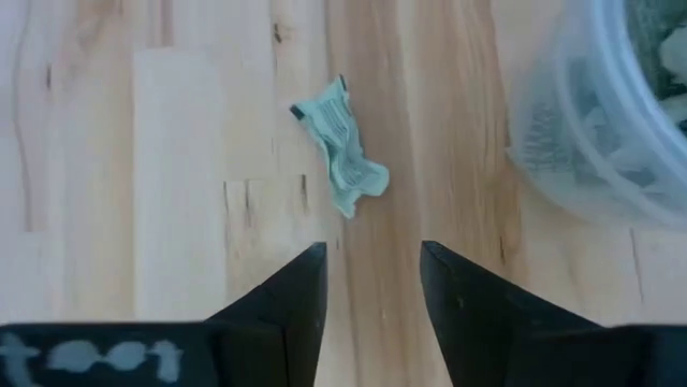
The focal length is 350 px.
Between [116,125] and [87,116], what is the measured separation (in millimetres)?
16

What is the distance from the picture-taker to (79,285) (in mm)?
159

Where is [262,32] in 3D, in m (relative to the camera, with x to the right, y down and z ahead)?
(-0.041, -0.080, 0.168)

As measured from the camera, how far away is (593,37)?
0.07 metres

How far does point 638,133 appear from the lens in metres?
0.07

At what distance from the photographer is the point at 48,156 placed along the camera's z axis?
6.62 inches

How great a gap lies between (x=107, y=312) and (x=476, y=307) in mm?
163

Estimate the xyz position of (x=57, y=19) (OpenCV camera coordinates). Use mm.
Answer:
(-148, -91, 177)

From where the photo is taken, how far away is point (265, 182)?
159mm

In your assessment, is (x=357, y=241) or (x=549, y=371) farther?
(x=357, y=241)

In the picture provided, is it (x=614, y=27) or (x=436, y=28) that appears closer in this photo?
(x=614, y=27)

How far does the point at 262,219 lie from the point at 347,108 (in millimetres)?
63

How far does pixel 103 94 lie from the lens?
0.558 feet

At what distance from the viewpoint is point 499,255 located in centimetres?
14.8

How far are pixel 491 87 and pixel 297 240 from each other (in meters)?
0.11

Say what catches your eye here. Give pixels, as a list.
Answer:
- cup (601, 118)

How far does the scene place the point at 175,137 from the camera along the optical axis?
16.5 cm

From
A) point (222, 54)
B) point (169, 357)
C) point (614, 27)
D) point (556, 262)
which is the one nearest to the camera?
point (169, 357)
